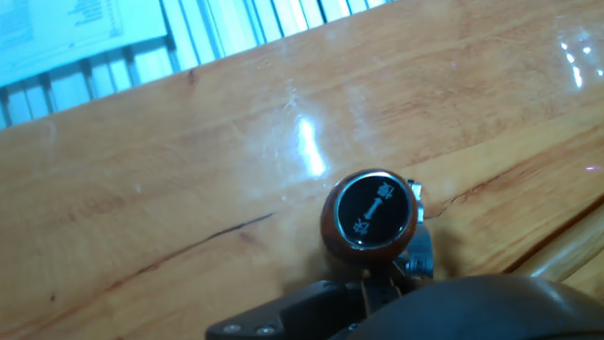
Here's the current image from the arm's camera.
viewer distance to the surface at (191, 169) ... 0.447 m
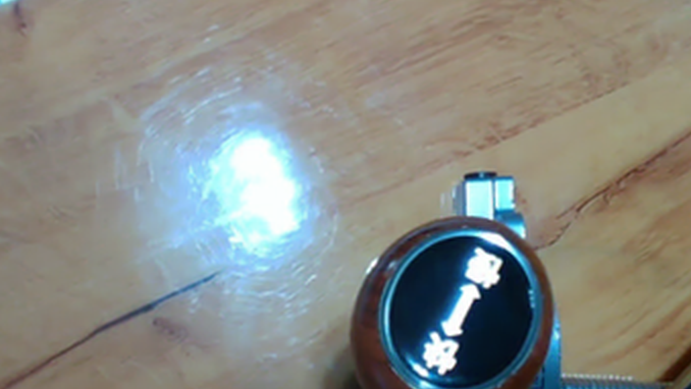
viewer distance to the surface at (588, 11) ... 0.478 m
